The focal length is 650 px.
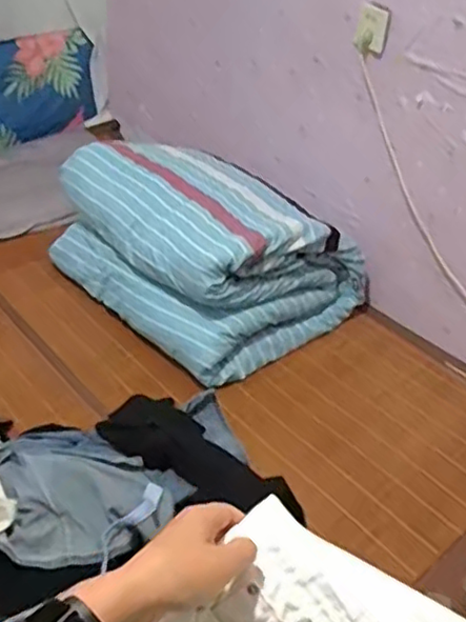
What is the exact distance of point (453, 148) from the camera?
1.40 meters

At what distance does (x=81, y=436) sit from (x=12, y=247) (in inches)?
31.07

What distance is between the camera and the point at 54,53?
2.16m

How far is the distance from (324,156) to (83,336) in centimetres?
80.0

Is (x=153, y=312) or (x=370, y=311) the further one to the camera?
(x=370, y=311)

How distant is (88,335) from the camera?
5.352 ft

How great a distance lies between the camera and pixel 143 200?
150.0 cm

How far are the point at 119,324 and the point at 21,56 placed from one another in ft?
3.35

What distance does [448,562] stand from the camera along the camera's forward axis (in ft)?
3.71

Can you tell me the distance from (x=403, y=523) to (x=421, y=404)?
13.04 inches

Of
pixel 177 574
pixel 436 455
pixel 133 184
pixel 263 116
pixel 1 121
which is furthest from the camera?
pixel 1 121

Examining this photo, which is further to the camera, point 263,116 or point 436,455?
point 263,116

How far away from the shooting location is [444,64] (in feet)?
4.44

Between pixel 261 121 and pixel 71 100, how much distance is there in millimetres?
744

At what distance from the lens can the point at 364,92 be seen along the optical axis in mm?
1548

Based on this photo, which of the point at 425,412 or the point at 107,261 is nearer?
the point at 425,412

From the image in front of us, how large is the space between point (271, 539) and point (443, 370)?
1.18m

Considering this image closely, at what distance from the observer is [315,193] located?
178.9cm

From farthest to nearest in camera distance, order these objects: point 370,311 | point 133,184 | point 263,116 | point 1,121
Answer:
point 1,121 > point 263,116 > point 370,311 > point 133,184

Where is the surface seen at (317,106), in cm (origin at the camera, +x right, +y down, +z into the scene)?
(22.6, -54.9, 174.5)

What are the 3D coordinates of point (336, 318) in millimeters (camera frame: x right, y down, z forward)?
(261, 19, 1641)

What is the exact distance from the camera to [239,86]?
1948 millimetres

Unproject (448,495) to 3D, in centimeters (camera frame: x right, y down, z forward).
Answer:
(41.8, 35.7, 125.2)
